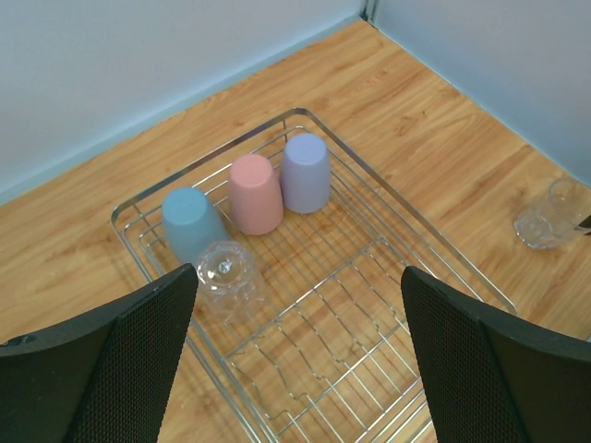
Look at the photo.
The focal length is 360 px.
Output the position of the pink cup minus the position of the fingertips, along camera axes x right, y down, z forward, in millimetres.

(-55, -60, 287)

